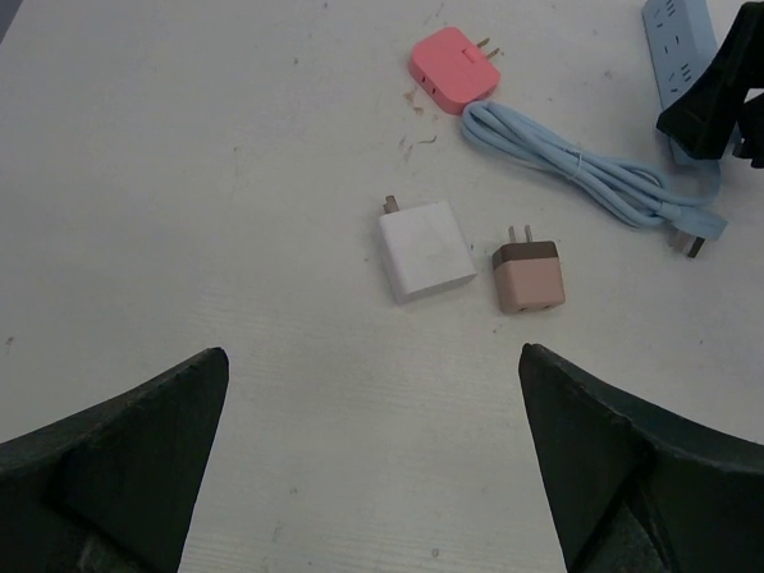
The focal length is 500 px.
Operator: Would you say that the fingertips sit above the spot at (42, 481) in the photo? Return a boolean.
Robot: True.
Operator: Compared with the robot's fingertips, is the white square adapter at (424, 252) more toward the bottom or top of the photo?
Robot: Top.
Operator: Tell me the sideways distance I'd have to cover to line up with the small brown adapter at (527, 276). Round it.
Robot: Right: 9cm.
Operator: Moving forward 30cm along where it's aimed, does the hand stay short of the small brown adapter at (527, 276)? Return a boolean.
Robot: False
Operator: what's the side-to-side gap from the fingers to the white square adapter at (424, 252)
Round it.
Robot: Right: 2cm.
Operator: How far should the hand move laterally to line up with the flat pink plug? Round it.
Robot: Right: 5cm.
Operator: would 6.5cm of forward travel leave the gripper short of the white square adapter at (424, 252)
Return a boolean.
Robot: True
